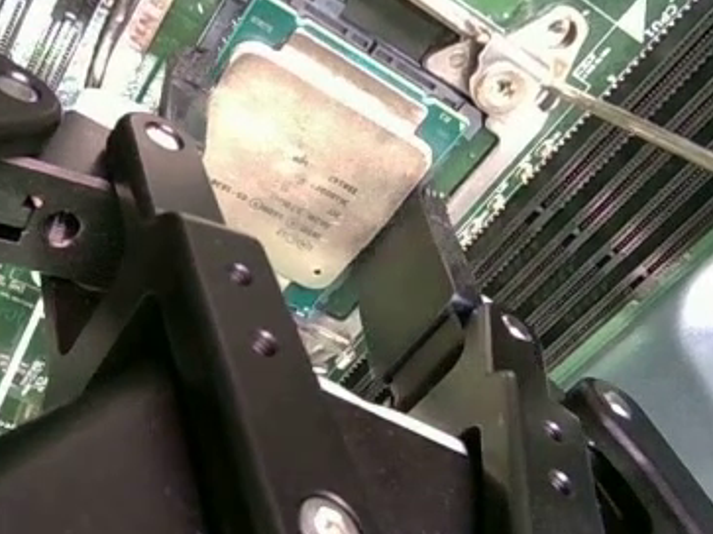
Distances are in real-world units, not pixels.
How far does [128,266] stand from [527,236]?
0.319 ft

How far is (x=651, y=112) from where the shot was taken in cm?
15.8

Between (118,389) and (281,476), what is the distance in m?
0.021

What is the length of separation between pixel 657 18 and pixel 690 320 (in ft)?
0.225

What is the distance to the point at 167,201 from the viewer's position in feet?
0.330

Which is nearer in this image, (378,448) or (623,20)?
(378,448)

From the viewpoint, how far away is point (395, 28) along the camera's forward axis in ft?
0.461

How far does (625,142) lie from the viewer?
161mm

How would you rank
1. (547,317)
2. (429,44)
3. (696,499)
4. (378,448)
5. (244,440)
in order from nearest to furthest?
1. (244,440)
2. (378,448)
3. (696,499)
4. (429,44)
5. (547,317)

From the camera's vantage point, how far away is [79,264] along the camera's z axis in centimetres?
11.0

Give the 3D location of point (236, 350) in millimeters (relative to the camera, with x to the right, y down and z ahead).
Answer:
(-12, 8, 78)

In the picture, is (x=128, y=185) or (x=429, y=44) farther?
(x=429, y=44)

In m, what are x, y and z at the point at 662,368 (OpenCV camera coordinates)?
(0.067, 0.022, 0.181)

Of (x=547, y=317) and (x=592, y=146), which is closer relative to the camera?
(x=592, y=146)

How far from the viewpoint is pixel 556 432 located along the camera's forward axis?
4.19 inches

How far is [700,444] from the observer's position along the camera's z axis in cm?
16.5

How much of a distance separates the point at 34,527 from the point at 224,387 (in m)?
0.022

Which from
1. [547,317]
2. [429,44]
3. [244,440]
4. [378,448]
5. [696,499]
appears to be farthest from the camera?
[547,317]

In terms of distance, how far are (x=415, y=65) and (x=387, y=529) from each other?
90 mm

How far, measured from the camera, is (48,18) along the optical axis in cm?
13.1

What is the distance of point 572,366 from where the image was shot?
7.65 inches

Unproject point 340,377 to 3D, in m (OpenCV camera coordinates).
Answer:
(-0.004, 0.027, 0.189)

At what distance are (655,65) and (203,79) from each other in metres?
0.083
